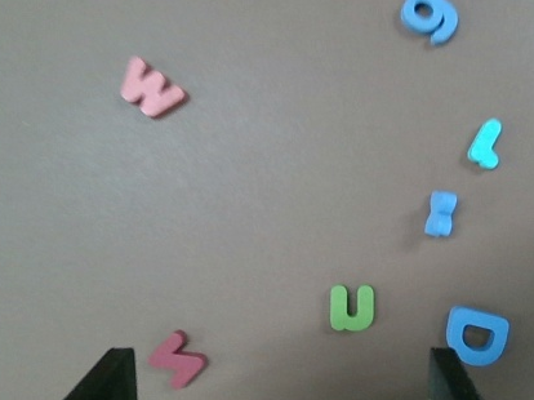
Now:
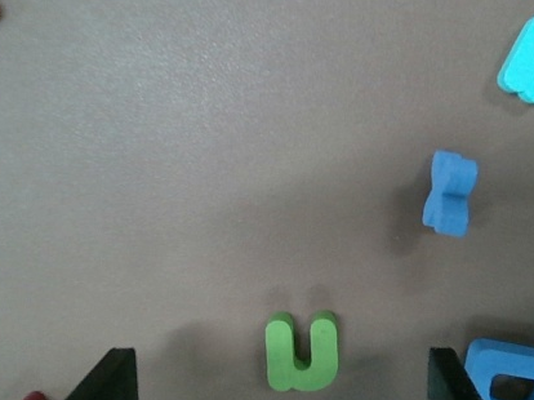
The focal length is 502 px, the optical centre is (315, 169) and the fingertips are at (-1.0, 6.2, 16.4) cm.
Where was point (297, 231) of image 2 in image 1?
[351, 235]
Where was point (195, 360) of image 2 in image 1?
[286, 310]
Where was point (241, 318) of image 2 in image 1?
[316, 285]
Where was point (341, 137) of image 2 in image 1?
[378, 181]
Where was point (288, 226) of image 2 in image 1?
[345, 231]
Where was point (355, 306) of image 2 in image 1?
[384, 280]
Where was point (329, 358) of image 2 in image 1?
[368, 310]
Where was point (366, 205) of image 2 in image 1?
[391, 221]
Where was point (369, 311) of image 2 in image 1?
[392, 284]
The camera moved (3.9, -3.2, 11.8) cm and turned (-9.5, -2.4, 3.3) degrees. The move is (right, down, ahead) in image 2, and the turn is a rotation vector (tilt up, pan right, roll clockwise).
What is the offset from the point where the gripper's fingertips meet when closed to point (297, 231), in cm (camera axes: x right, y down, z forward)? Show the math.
Match in image 1: (351, 235)
Lens distortion: small
Without the rotation = (351, 235) rotated by (9.5, 2.4, -3.3) degrees = (373, 149)
Shift in y = 149 - 231 = -82 px
Pixels from centre = 149 - 169 = -20 px
Depth = (focal length * move down - pixels from centre * move ahead) / shift = (502 * (-3.2) - (-20) * 11.8) / (-82) = (-1606.4 - (-236)) / (-82) = -1370.4 / (-82) = 16.7 cm
Right of the camera = (x - centre x) * depth / focal length = (297 - 315) * 16.7 / 502 = -0.6 cm
Down from the camera = (y - centre y) * depth / focal length = (231 - 169) * 16.7 / 502 = 2.1 cm
From the fingertips = (right, down, depth) - fingertips = (-0.6, 2.1, 16.7) - (-1.0, 6.2, 16.4) = (0.4, -4.1, 0.3) cm
Would the fingertips close on that exact spot? no
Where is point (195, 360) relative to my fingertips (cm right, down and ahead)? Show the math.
Match in image 1: (286, 310)
Lens distortion: small
Without the rotation = (286, 310) rotated by (9.5, 2.4, -3.3) degrees = (313, 224)
Shift in y = 224 - 360 = -136 px
Pixels from centre = 224 - 169 = 55 px
Depth = (focal length * move down - pixels from centre * move ahead) / shift = (502 * (-3.2) - 55 * 11.8) / (-136) = (-1606.4 - 649) / (-136) = -2255.4 / (-136) = 16.6 cm
Right of the camera = (x - centre x) * depth / focal length = (195 - 315) * 16.6 / 502 = -4.0 cm
Down from the camera = (y - centre y) * depth / focal length = (360 - 169) * 16.6 / 502 = 6.3 cm
From the fingertips = (right, down, depth) - fingertips = (-4.0, 6.3, 16.6) - (-1.0, 6.2, 16.4) = (-3.0, 0.1, 0.2) cm
Would the fingertips close on that exact spot? maybe
